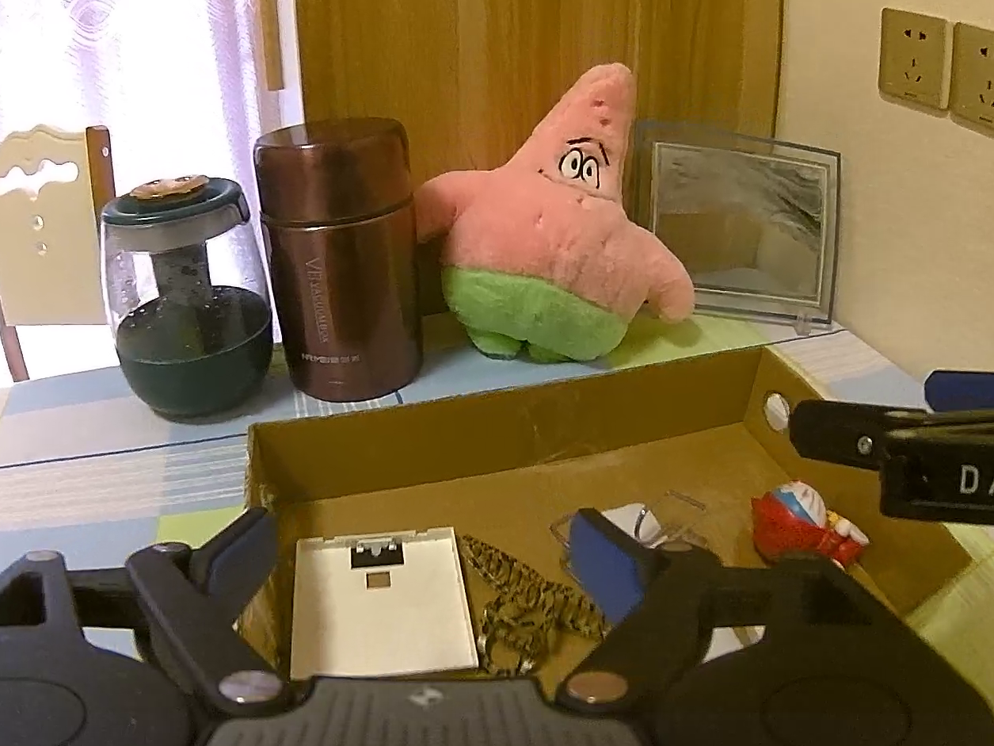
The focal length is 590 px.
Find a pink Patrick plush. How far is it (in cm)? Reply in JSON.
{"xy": [561, 242], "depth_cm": 40.0}
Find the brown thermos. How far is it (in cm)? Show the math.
Position in the image: (339, 273)
Edges: (269, 269), (415, 253)
Span in pixels = √((415 − 269)² + (269 − 253)²) = 147 px
Real span ≈ 10.5 cm
Depth = focal length × real span / span in pixels = 590 × 10.5 / 147 = 42.1 cm
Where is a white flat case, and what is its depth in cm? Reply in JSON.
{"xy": [382, 604], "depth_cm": 28.3}
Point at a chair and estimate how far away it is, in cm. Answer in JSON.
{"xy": [42, 226], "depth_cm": 91.2}
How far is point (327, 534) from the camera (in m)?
0.325
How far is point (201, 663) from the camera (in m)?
0.063
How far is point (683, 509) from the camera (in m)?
0.327
